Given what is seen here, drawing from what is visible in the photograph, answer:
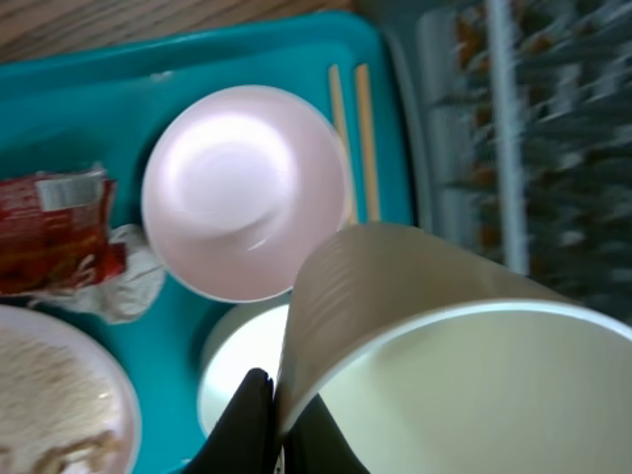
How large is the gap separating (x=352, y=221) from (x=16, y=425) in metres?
0.255

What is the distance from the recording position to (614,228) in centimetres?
44.0

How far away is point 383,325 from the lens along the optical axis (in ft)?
0.228

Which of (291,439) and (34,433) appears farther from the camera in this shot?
(34,433)

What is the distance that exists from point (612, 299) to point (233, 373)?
0.382 meters

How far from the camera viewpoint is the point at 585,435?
0.338ft

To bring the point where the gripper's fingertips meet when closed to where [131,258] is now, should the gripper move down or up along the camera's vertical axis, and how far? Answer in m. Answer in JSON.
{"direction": "up", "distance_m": 0.022}

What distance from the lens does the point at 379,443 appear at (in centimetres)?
12.8

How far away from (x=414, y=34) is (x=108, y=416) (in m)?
0.307

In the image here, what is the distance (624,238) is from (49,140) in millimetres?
507

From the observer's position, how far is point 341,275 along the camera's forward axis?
0.097m

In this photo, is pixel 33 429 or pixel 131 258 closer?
pixel 131 258

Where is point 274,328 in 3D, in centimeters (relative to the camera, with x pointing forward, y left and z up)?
(26.3, 2.6, -5.6)

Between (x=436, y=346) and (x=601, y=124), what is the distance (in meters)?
0.363

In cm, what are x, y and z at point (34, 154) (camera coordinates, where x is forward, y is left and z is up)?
(21.9, 15.3, 4.5)

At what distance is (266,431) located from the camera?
68mm

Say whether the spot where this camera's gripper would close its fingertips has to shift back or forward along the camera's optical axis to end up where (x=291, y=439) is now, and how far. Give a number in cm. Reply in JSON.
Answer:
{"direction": "back", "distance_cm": 3.0}

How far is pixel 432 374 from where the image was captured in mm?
134

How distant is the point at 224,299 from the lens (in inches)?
9.41

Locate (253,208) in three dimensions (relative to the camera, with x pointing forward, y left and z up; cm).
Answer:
(28.1, 4.2, 1.9)

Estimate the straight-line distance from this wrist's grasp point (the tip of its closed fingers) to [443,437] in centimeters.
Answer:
6.0

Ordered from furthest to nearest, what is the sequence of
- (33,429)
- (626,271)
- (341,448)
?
1. (626,271)
2. (33,429)
3. (341,448)

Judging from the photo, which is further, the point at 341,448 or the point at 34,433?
the point at 34,433

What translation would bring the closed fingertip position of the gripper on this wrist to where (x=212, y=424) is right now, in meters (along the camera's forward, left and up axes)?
(0.164, 0.054, -0.082)

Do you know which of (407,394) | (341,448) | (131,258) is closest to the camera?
(341,448)

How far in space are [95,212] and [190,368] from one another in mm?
134

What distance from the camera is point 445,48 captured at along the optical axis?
0.822 feet
